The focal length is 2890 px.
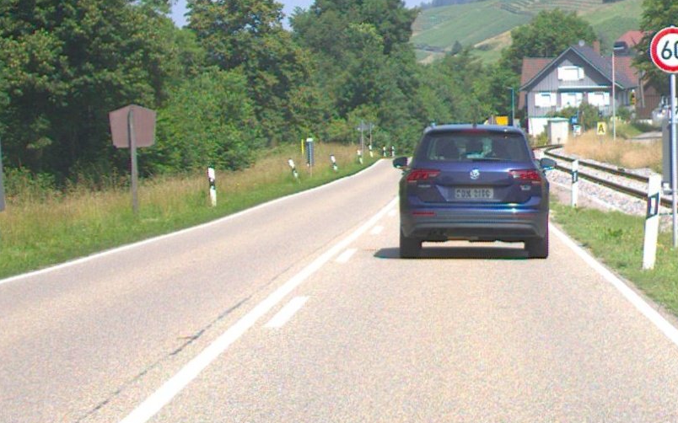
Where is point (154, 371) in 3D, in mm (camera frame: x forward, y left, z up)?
(19260, 1214, -1051)

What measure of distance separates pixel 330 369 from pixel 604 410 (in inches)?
138

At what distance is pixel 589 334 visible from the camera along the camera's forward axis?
75.0ft

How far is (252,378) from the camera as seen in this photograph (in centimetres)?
1846

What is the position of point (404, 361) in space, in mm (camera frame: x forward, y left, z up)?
(19828, -447, -1022)

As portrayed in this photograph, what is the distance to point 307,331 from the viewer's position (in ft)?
76.0

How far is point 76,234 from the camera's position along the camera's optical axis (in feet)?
144

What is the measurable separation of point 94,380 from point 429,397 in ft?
8.35

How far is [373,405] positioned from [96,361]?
14.3 ft

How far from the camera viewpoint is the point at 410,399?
16977 millimetres

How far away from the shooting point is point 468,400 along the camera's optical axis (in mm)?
16934

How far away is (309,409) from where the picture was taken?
53.9 ft

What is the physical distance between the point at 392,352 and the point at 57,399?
399 centimetres

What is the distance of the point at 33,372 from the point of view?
19598 mm

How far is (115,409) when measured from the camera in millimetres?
16422

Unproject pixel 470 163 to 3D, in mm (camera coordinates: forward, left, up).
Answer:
(33553, -1520, 549)
